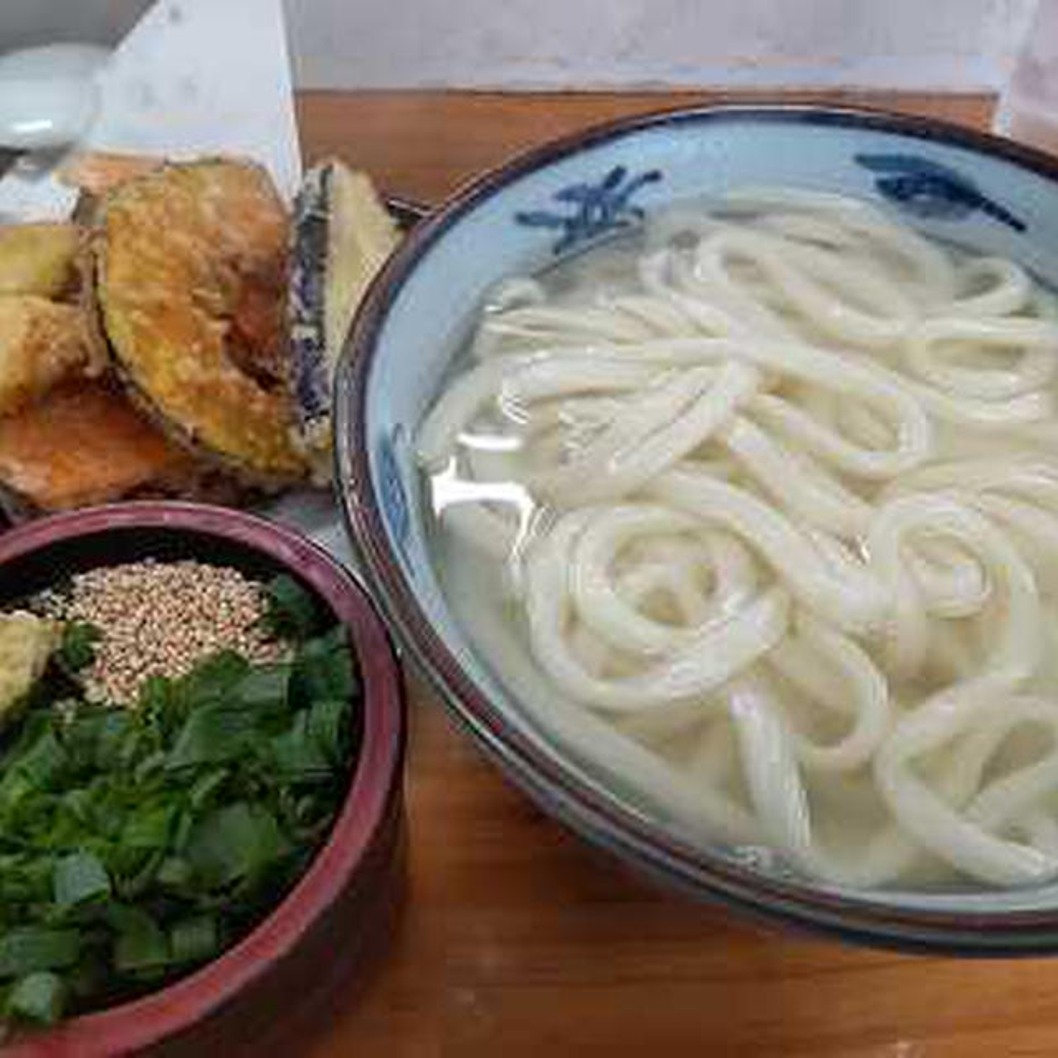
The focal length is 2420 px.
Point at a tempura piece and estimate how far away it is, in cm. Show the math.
Position in the image: (202, 311)
Opposite edges: (169, 166), (245, 480)
Size in the image = sqrt((245 - 169)^2 + (480 - 166)^2) = 323 px
True size: about 8.5 cm
Depth = focal length * true size / size in the image = 2420 * 8.5 / 323 = 63.7 cm
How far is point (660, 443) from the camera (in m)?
0.579
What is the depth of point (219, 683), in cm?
55.4
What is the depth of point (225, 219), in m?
0.659
